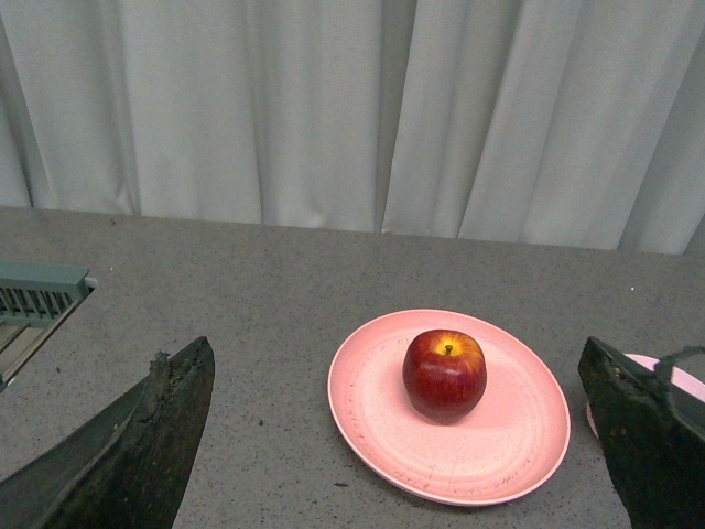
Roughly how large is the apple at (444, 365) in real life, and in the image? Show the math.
True span ≈ 8.4 cm
Edge pixels: (444, 330), (444, 422)
Span in pixels = 422 − 330 = 92 px
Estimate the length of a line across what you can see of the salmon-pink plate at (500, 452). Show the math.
True span ≈ 22.3 cm
Edge pixels: (337, 352), (560, 463)
Span in pixels = √((560 − 337)² + (463 − 352)²) = 249 px
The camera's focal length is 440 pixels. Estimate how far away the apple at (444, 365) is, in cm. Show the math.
Depth = focal length × true span / span in pixels = 440 × 8.4 / 92 = 40.2 cm
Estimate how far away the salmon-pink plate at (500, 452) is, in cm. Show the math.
Depth = focal length × true span / span in pixels = 440 × 22.3 / 249 = 39.4 cm
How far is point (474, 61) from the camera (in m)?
0.588
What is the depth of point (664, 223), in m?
0.708
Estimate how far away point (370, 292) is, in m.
0.595
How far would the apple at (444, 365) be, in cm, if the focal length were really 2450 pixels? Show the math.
Depth = focal length × true span / span in pixels = 2450 × 8.4 / 92 = 223.7 cm
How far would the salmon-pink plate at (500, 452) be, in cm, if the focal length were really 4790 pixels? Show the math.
Depth = focal length × true span / span in pixels = 4790 × 22.3 / 249 = 429.0 cm
